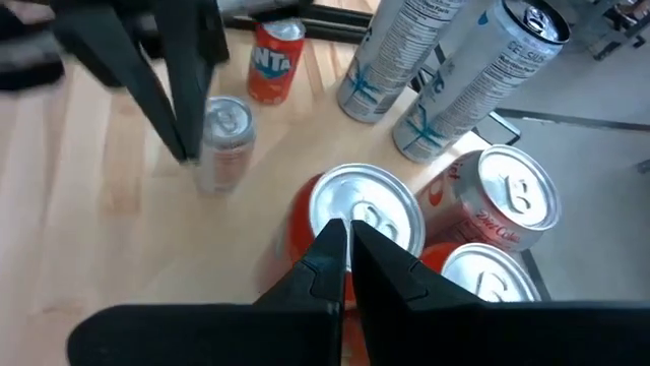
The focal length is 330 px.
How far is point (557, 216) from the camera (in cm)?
18.1
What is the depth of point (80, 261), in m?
0.331
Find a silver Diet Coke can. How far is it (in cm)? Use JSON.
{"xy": [229, 126], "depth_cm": 31.8}
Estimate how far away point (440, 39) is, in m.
0.251
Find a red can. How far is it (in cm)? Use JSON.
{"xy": [278, 35], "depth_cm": 39.9}
